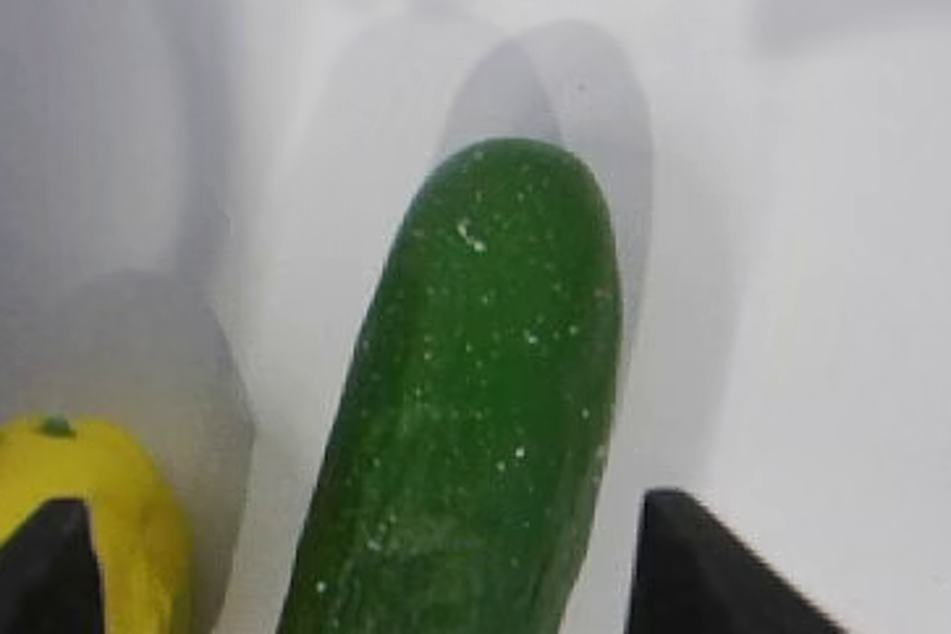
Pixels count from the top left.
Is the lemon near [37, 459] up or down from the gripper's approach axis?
down
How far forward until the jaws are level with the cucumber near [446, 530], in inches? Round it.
2 inches
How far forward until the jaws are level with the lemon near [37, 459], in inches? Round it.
3 inches
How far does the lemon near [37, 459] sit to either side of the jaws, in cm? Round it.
left: 5 centimeters
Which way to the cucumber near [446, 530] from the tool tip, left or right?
right
